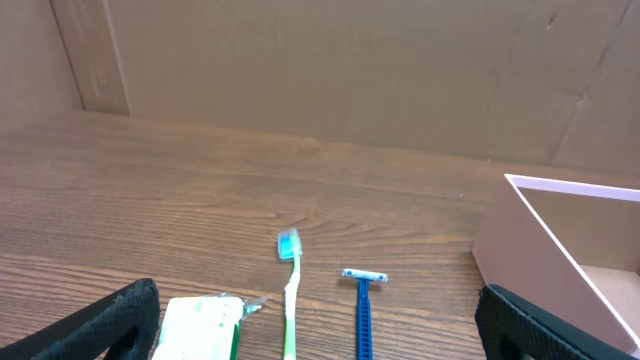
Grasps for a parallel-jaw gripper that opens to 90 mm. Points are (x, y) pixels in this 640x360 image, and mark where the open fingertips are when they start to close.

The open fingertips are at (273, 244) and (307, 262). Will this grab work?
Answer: No

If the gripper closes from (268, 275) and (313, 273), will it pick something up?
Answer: No

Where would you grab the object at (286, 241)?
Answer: [[268, 254], [310, 251]]

